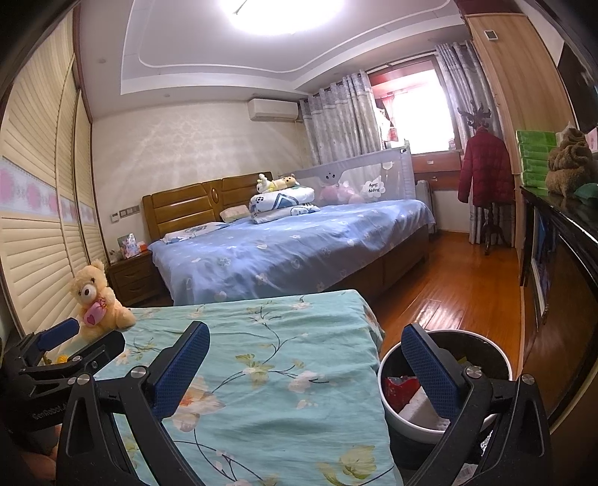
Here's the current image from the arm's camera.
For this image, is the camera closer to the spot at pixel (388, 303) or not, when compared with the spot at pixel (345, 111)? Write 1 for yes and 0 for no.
1
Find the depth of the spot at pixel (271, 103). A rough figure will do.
Approx. 2.7 meters.
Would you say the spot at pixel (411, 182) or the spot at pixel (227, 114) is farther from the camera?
The spot at pixel (227, 114).
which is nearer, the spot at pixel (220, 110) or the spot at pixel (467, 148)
The spot at pixel (467, 148).
